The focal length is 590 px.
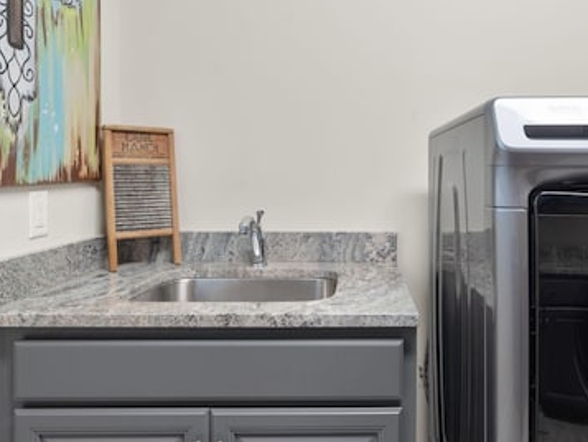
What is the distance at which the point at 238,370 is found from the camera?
4.38 ft

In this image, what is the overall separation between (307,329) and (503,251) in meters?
0.48

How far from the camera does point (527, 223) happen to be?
1035 mm

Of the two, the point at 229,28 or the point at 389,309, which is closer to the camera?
the point at 389,309

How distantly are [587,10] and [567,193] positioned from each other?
119cm

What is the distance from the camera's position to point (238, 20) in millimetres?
1998

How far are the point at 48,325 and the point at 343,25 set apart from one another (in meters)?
1.27

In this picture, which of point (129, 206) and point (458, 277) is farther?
point (129, 206)

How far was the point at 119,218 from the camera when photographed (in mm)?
1900

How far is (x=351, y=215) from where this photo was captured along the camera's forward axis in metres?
2.01

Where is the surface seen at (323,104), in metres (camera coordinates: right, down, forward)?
(0.10, -0.40, 1.99)

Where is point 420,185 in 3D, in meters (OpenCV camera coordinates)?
(0.43, -0.12, 1.96)

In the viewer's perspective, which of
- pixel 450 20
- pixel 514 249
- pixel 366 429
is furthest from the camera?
pixel 450 20

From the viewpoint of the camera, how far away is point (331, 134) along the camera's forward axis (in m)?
1.99

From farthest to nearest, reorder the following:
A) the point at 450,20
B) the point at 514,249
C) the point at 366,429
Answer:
the point at 450,20 → the point at 366,429 → the point at 514,249

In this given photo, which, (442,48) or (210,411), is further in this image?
(442,48)

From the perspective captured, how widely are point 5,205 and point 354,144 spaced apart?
1.03 meters

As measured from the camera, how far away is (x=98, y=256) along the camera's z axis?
189 centimetres

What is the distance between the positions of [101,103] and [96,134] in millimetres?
113

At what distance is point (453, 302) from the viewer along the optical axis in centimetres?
150

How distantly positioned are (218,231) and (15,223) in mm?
670

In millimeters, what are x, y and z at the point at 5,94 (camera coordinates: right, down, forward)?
(-645, -290, 1413)

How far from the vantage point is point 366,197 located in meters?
1.99
